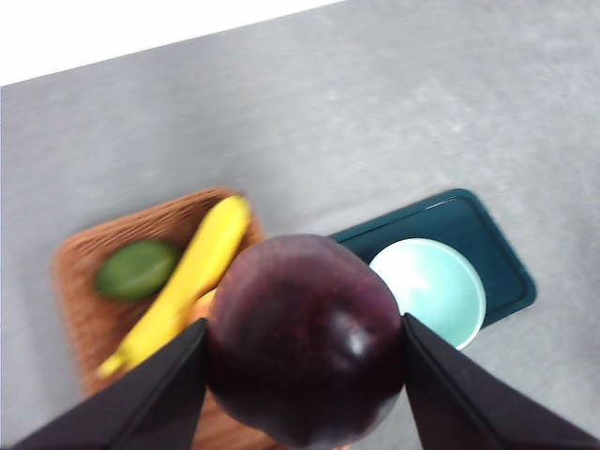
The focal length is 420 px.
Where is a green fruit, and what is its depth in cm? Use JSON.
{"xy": [135, 268], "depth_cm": 41.3}
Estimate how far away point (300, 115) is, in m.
0.582
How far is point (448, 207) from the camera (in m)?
0.537
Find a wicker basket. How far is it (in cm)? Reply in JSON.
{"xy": [81, 280], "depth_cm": 41.5}
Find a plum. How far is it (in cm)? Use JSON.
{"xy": [306, 337], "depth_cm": 9.4}
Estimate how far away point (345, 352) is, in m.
0.094
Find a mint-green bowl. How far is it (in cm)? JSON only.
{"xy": [432, 286], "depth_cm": 48.1}
